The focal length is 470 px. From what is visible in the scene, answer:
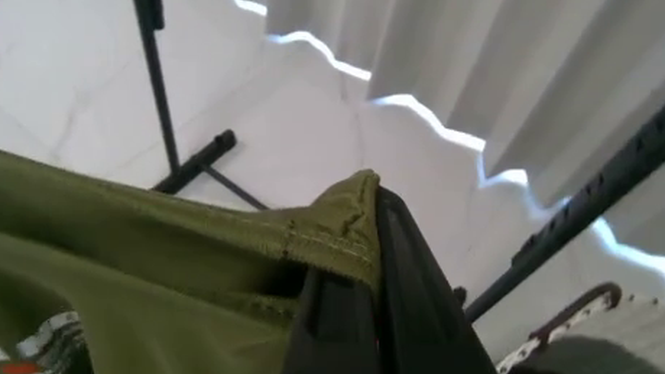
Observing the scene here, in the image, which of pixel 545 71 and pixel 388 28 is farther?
pixel 388 28

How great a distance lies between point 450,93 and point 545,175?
345 millimetres

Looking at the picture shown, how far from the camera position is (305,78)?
1.488 meters

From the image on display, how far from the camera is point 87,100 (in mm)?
1293

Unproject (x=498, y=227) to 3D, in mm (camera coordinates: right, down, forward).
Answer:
(446, 110, 1266)

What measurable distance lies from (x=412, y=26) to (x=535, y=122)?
40.7 cm

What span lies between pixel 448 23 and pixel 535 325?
0.787 m

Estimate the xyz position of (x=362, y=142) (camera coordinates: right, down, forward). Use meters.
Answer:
(0.085, -0.128, 1.367)

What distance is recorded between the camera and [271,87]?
4.713 ft

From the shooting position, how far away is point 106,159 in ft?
3.904

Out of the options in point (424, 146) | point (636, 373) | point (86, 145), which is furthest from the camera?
point (424, 146)

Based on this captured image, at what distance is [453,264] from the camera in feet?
3.839

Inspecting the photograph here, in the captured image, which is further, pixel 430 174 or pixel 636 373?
pixel 430 174

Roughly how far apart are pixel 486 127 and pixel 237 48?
810 millimetres

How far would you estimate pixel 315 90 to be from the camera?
1.464 m

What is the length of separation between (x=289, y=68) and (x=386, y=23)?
1.188ft

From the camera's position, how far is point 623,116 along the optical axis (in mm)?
1037

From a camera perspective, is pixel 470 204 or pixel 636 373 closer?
pixel 636 373

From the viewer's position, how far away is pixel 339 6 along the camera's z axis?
4.664ft

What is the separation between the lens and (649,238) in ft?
3.972

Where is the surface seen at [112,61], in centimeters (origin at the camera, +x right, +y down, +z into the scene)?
(-65.6, -37.3, 139.3)

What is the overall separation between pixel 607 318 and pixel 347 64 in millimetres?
1088

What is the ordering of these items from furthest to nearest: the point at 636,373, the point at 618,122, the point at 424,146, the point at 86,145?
the point at 424,146, the point at 86,145, the point at 618,122, the point at 636,373
